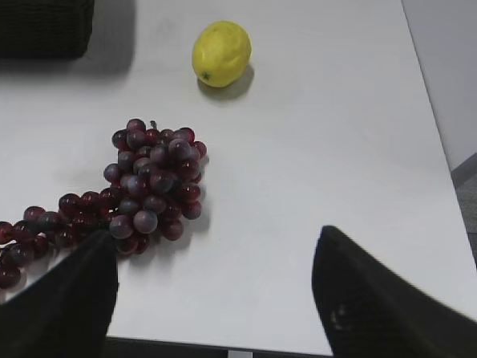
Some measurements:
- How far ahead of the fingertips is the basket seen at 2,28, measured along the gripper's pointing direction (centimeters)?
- 33 centimeters
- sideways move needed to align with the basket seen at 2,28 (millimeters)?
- Left by 209 millimeters
